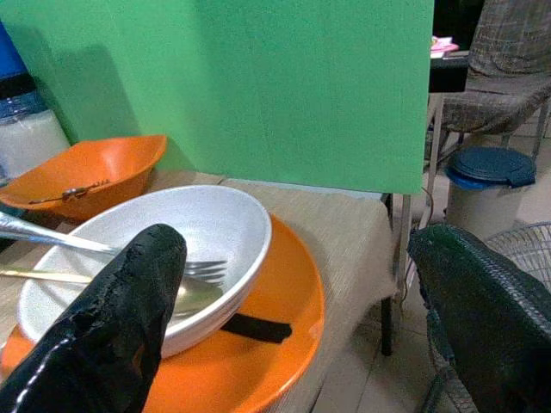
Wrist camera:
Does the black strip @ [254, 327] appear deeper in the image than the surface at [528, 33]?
No.

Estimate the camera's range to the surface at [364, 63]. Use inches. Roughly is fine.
12

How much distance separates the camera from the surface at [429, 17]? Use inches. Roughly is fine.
11

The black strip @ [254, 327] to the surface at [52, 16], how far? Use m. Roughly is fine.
0.49

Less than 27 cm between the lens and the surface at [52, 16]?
No.

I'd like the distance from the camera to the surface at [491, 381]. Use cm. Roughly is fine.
7

